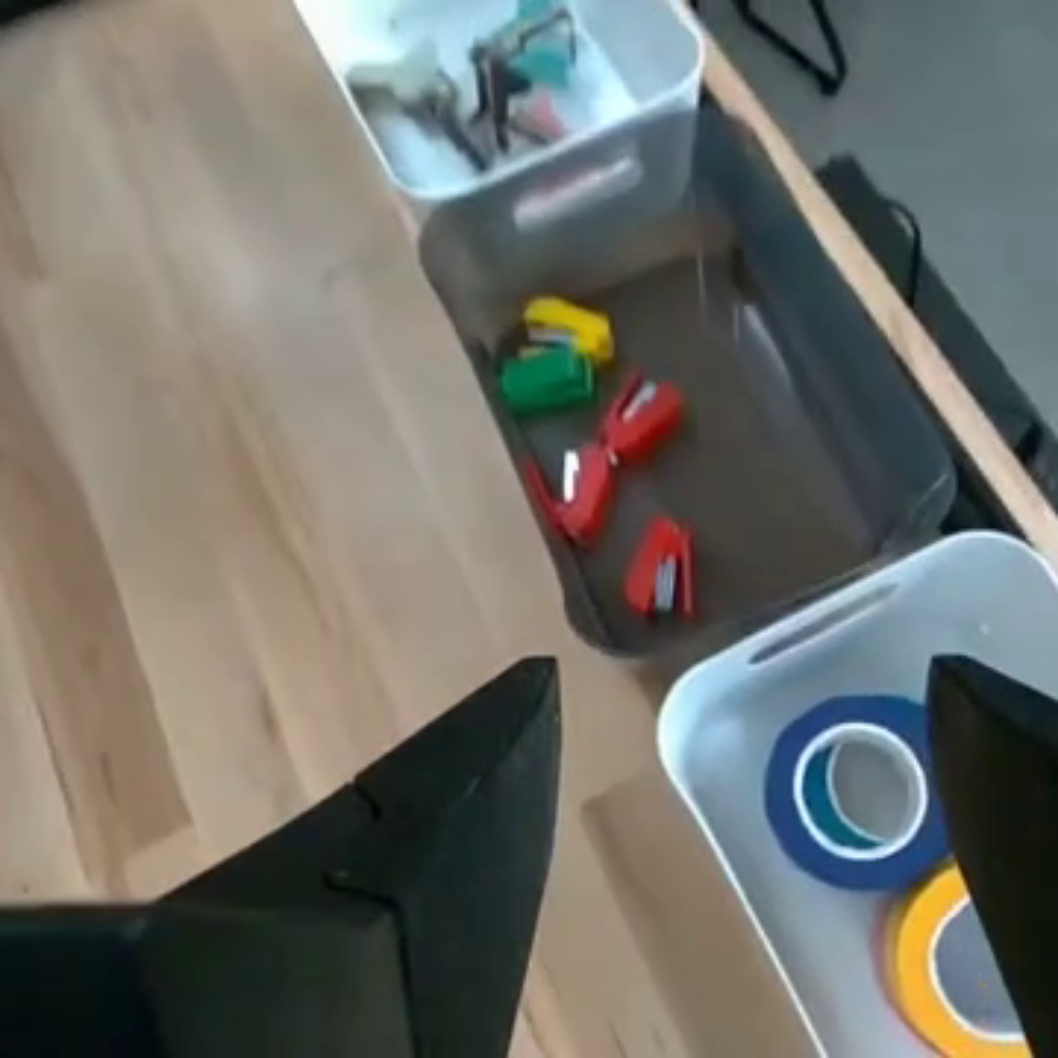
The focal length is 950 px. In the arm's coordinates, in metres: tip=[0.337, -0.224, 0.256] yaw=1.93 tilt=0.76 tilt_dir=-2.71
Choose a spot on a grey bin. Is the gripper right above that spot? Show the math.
Grey bin: pixel (886, 442)
Where the gripper would land: (738, 853)
Offset right in the picture: about 0.061 m
Offset up in the picture: about 0.148 m
Picture right, in the arm's axes = (cos(yaw), sin(yaw)) = (cos(1.93), sin(1.93)) = (-0.352, 0.936)
Picture up, in the arm's axes = (-sin(yaw), cos(yaw)) = (-0.936, -0.352)
Move = offset right * picture right + offset up * picture up = 0.061 * (-0.352, 0.936) + 0.148 * (-0.936, -0.352) = (-0.160, 0.005) m
Target = tip + move = (0.337, -0.224) + (-0.160, 0.005) = (0.177, -0.219) m
Distance to move = sqrt((-0.160)^2 + 0.005^2) = 0.160 m
Lined up (within 0.02 m)? 0.160 >= 0.02, so no
